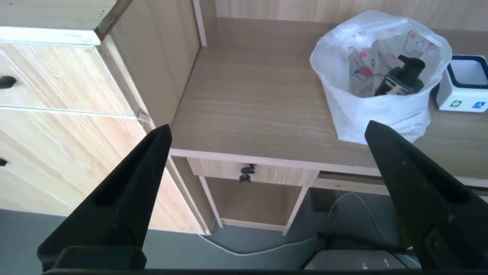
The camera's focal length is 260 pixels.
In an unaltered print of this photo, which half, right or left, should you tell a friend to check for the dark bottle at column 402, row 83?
Right.

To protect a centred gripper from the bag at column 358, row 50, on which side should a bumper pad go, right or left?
Right.

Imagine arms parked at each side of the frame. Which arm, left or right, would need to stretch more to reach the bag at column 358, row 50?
Left.

